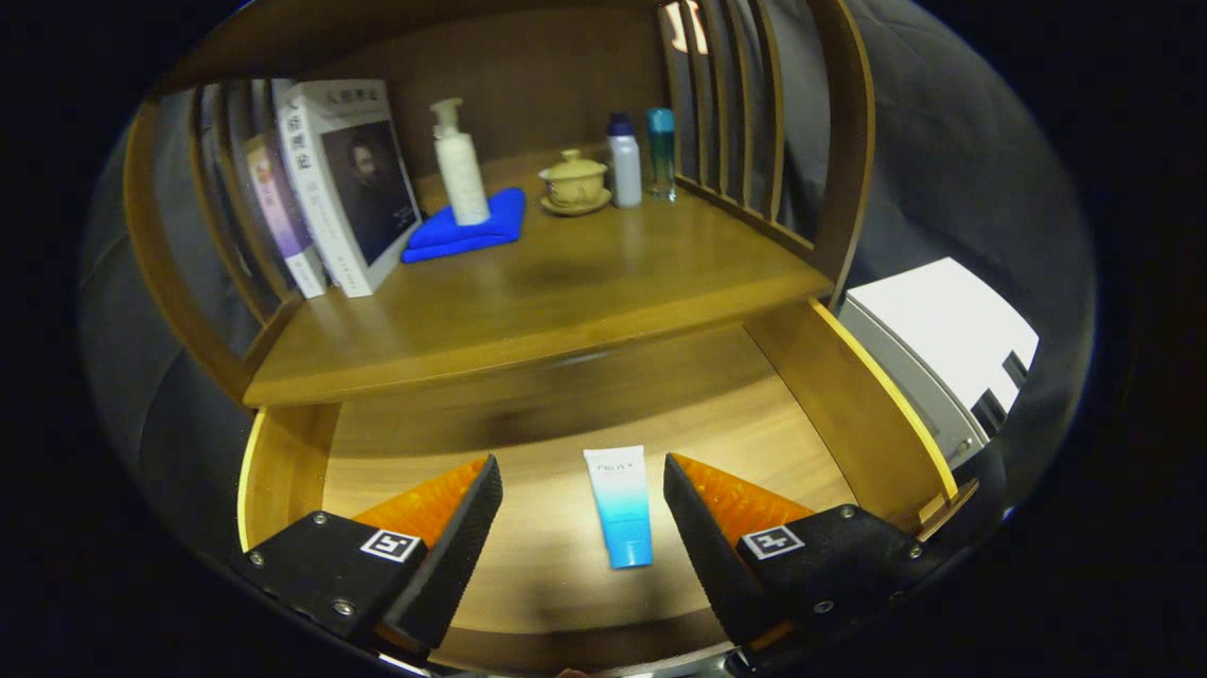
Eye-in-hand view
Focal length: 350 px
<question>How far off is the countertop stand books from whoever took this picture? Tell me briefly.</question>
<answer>About 9.7 in.</answer>
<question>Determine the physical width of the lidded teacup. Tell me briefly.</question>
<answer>That'd be about 2.6 in.</answer>
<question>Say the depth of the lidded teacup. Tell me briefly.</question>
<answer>That's 14.0 in.</answer>
